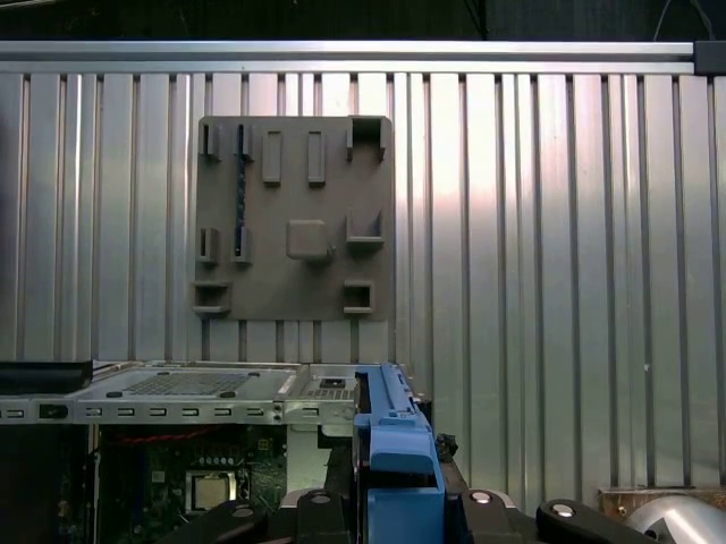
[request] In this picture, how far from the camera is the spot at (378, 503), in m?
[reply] ~0.120 meters
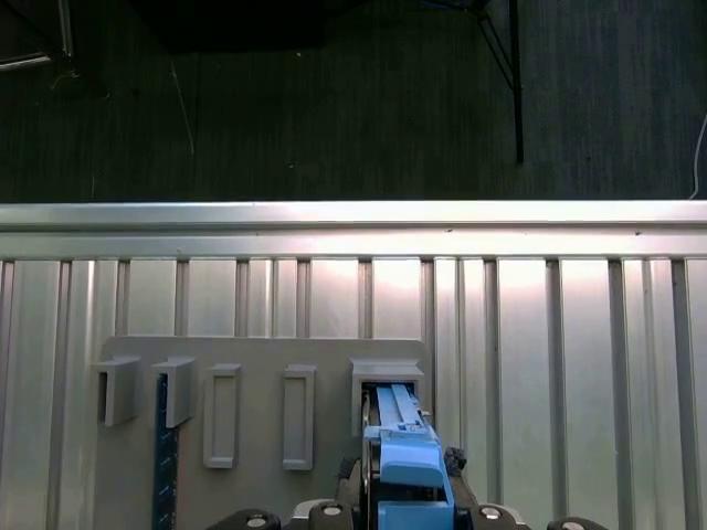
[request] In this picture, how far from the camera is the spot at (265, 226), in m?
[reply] ~0.283 meters
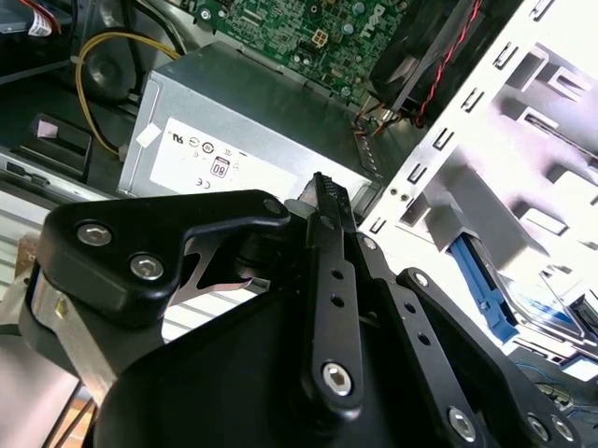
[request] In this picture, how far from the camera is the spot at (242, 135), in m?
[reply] ~0.203 meters
